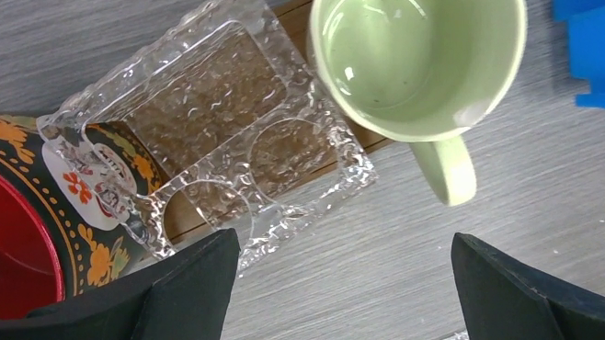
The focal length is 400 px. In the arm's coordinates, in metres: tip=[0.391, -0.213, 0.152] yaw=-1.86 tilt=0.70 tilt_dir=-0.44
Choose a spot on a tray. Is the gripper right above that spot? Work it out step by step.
Tray: at (210, 107)
Going straight down, the gripper lands at: (334, 219)
Offset right in the image ≈ -0.053 m
Offset up in the image ≈ 0.048 m
Image right, in the arm's axes = (cos(yaw), sin(yaw)) = (cos(-1.86), sin(-1.86)) = (-0.285, -0.958)
Image up, in the arm's axes = (-sin(yaw), cos(yaw)) = (0.958, -0.285)
Move = offset right · image right + offset up · image up = -0.053 · (-0.285, -0.958) + 0.048 · (0.958, -0.285) = (0.061, 0.037) m
Target = tip + move = (0.391, -0.213) + (0.061, 0.037) = (0.452, -0.176) m
Distance to move = √(0.061² + 0.037²) = 0.071 m
Lined up (within 0.02 m)? 0.071 ≥ 0.02, so no
